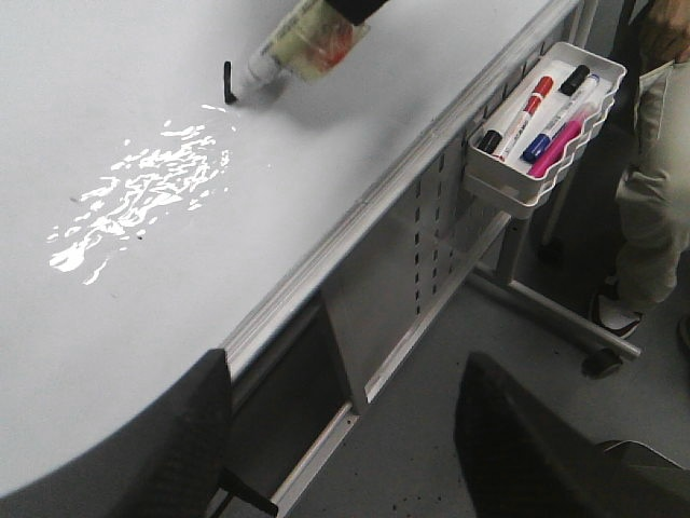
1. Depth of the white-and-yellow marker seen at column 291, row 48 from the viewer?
26.4 centimeters.
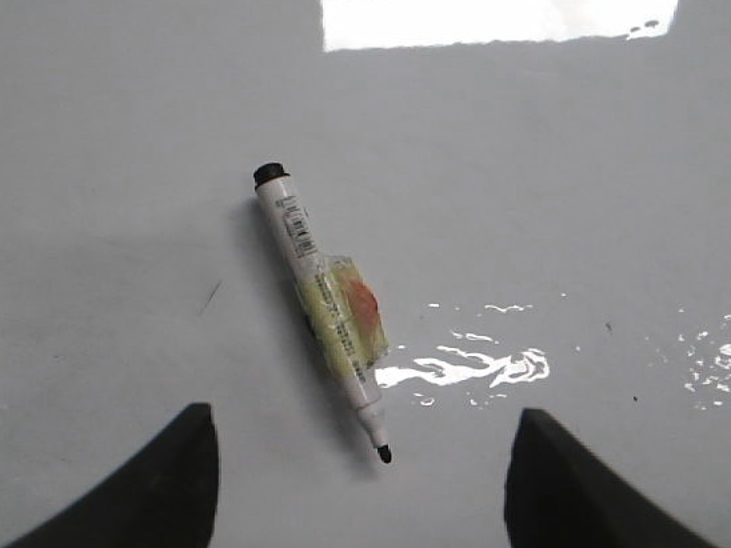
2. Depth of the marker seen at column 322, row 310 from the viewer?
26.3 centimeters.
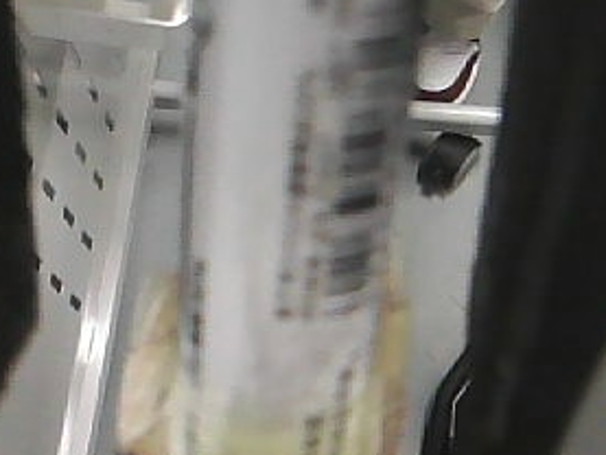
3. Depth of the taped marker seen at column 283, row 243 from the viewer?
7.1 centimeters.
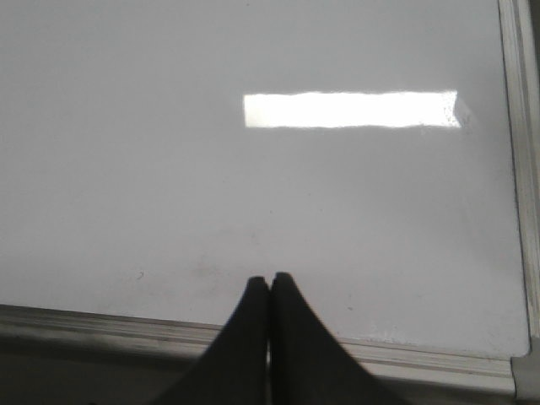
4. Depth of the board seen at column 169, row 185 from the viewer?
27.1 centimeters.
